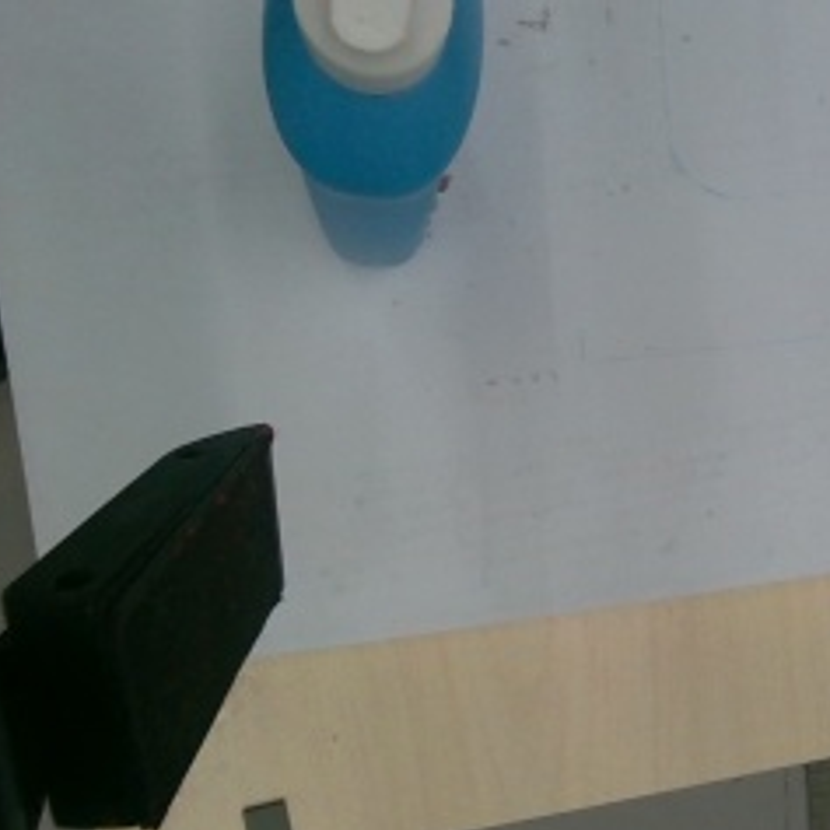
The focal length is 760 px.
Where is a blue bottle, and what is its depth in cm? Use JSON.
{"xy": [372, 61], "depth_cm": 15.5}
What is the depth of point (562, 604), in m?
0.38
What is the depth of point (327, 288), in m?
0.34
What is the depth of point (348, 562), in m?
0.36
